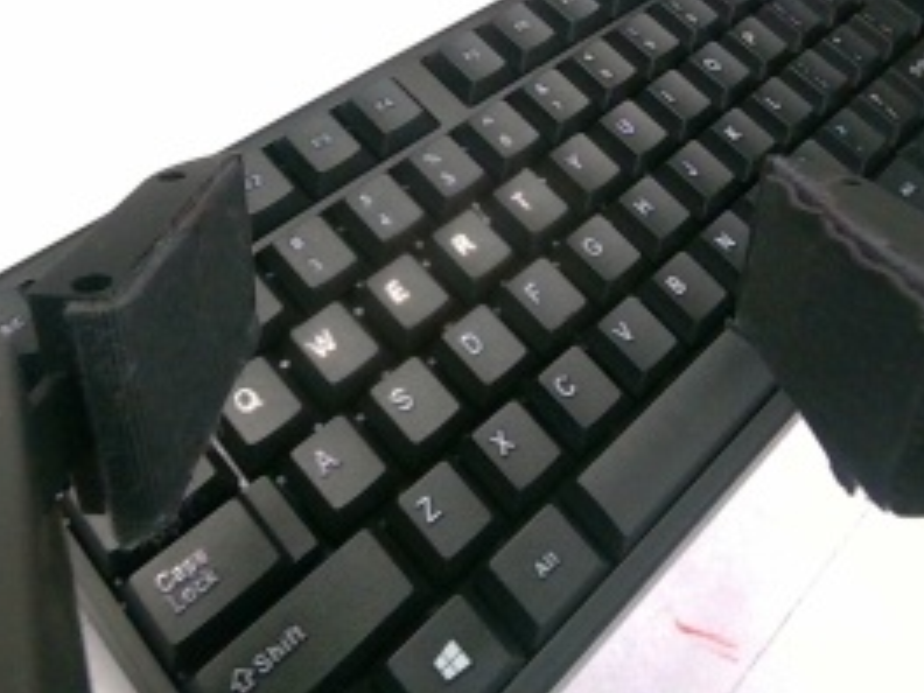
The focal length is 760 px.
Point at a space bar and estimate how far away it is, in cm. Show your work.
Position in the image: (635, 477)
Edges: (643, 413), (700, 470)
Apparent size = √((700 - 643)² + (470 - 413)²) = 81 px
Physical size ≈ 1.6 cm
Distance = focal length · physical size / apparent size = 760 · 1.6 / 81 = 15.0 cm
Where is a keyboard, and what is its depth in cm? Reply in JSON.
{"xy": [505, 407], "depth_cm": 15.0}
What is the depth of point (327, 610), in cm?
12.8
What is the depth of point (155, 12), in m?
0.214
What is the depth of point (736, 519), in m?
0.166
